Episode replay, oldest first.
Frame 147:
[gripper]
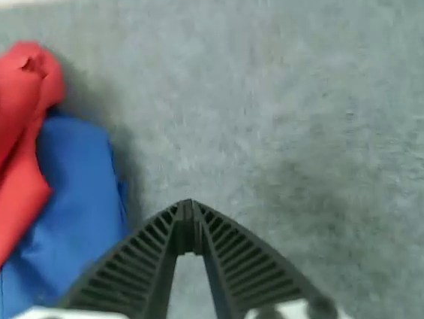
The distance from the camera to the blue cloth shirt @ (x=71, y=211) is 251 mm.
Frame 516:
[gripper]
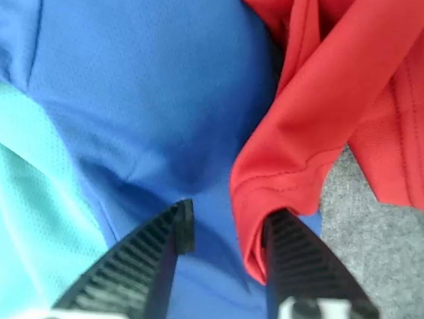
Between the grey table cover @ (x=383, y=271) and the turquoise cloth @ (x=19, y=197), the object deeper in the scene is the grey table cover.
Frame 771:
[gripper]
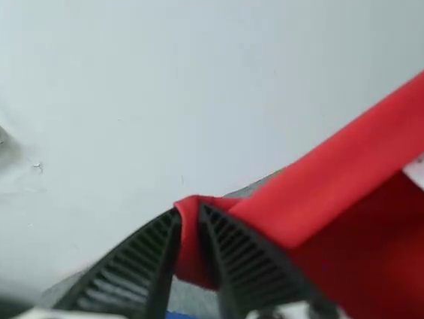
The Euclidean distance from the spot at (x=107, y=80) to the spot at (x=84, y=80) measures 32 mm.
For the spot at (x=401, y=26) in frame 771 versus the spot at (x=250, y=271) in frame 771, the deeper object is the spot at (x=401, y=26) in frame 771.
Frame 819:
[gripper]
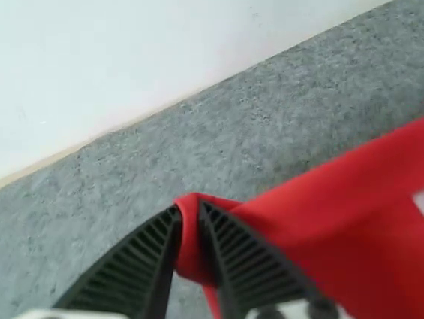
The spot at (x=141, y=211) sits 280 mm from the camera.
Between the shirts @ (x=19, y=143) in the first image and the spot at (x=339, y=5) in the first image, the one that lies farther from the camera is the spot at (x=339, y=5) in the first image.
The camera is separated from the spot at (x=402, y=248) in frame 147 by 267 mm.
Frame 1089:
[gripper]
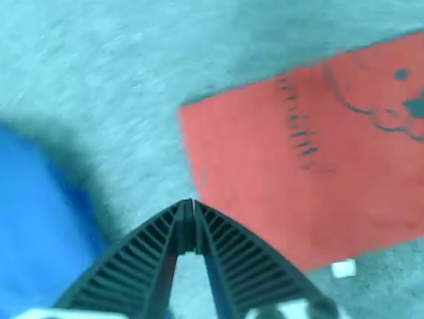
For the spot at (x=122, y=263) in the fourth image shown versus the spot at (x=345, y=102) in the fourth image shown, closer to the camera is the spot at (x=122, y=263) in the fourth image shown.
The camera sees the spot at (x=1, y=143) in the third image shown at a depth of 505 mm.
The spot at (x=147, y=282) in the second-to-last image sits 90 mm from the camera.
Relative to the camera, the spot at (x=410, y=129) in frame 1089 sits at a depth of 254 mm.
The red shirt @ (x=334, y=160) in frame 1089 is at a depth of 260 mm.
